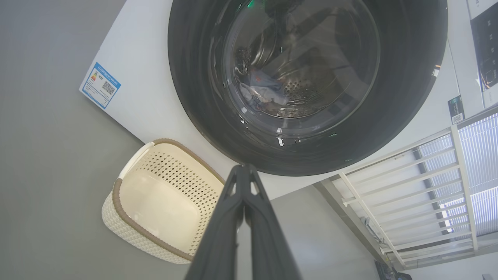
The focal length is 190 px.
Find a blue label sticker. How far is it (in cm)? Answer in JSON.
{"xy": [101, 86], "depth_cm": 44.8}
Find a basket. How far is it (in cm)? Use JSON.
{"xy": [161, 200], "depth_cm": 51.6}
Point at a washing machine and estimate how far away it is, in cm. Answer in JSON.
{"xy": [293, 116], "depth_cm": 47.0}
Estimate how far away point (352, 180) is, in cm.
148.8
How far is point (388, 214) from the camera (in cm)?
156.6
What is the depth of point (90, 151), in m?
0.435
